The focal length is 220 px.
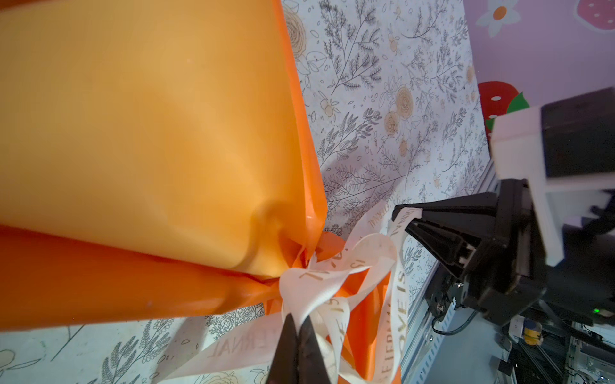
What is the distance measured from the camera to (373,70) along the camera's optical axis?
249 mm

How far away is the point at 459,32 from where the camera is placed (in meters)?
0.360

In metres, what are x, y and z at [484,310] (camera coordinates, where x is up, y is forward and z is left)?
(-0.080, 0.168, -0.146)

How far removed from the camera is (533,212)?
0.158 m

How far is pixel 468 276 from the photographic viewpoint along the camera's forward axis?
0.184 metres

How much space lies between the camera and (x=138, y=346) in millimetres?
140

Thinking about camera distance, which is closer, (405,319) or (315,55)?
(405,319)

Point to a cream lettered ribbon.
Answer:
[312,282]

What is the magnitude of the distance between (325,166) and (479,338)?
0.580 meters

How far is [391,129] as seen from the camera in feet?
0.901

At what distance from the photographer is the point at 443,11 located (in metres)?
0.328

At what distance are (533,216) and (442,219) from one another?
0.056 meters

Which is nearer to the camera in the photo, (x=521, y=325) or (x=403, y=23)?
(x=403, y=23)

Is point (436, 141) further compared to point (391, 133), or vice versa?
point (436, 141)

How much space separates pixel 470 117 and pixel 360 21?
12.36 inches

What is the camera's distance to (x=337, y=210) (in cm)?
23.1

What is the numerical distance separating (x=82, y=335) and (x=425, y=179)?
0.397 meters

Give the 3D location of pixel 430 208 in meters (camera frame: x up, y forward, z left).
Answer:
(-0.006, 0.198, -0.123)
